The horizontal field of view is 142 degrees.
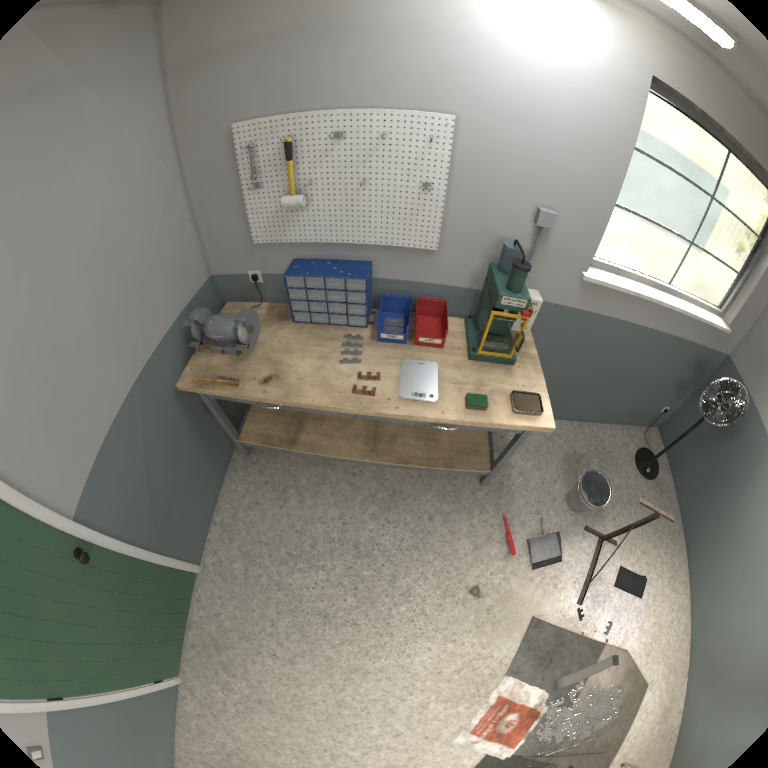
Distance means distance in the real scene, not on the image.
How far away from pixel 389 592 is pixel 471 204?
6.721ft

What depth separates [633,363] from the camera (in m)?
1.674

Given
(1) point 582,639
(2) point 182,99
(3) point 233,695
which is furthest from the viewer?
(1) point 582,639

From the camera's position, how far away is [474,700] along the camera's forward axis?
42.45 inches

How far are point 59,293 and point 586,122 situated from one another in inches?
78.80

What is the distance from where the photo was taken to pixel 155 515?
1175mm

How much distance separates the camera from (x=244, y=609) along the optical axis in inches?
55.04

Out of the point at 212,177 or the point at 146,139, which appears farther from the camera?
the point at 212,177

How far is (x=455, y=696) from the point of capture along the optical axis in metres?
1.107

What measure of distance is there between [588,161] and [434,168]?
0.662m

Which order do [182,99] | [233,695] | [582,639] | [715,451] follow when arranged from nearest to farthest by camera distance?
[182,99]
[233,695]
[582,639]
[715,451]

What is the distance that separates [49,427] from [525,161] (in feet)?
6.578

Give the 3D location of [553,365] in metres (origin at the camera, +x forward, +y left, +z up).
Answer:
(1.817, -1.104, 0.120)

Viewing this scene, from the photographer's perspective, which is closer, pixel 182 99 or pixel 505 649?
pixel 182 99

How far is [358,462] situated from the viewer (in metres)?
1.866

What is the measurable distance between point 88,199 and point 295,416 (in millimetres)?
1695

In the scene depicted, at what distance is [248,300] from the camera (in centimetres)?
167.8

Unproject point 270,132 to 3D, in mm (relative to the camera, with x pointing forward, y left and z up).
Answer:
(906, 458, 1014)

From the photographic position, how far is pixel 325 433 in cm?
191.1

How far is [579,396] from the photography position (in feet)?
6.655

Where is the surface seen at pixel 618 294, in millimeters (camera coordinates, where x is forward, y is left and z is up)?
(1309, -1278, 488)

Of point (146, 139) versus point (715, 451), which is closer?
point (146, 139)

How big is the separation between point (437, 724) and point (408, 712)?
0.201 meters
